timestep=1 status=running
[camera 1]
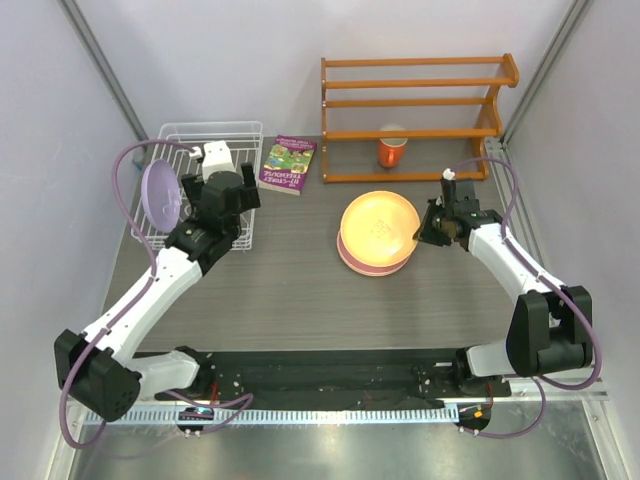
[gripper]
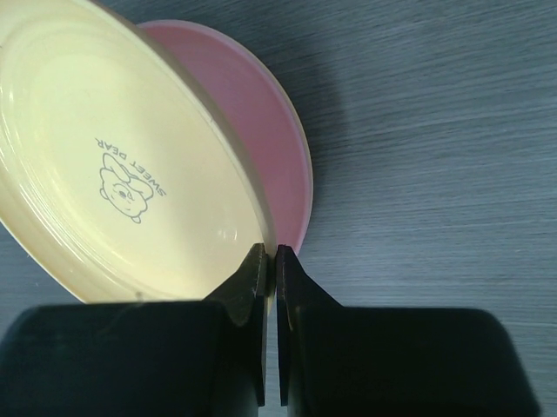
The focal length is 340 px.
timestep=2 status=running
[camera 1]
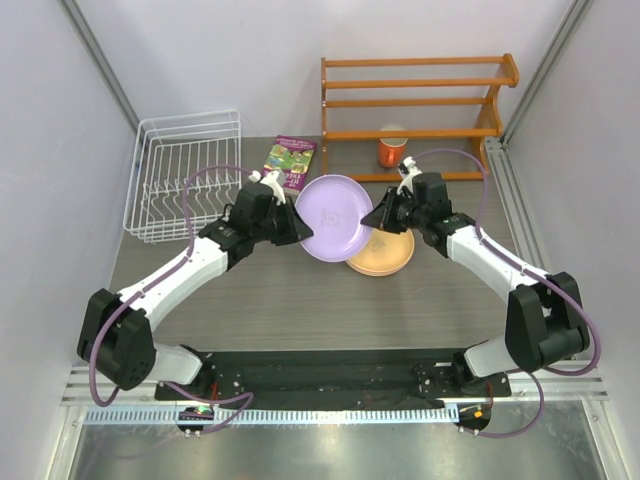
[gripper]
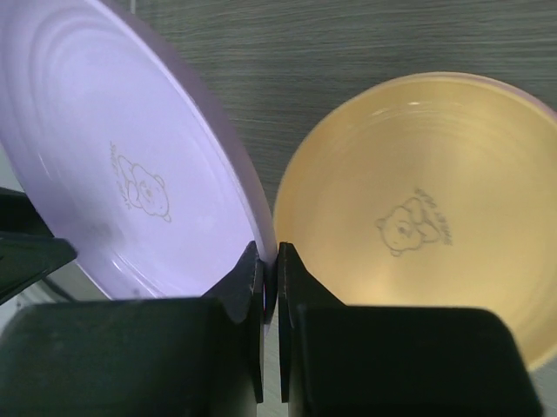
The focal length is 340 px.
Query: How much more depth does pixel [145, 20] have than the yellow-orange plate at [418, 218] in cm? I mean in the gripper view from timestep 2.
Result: about 19.8cm
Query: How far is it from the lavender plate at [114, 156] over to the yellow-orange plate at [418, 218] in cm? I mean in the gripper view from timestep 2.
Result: about 19.8cm
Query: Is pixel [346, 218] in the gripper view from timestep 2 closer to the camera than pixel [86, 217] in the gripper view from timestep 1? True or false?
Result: false
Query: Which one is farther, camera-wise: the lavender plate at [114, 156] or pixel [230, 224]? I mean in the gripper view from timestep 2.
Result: the lavender plate at [114, 156]
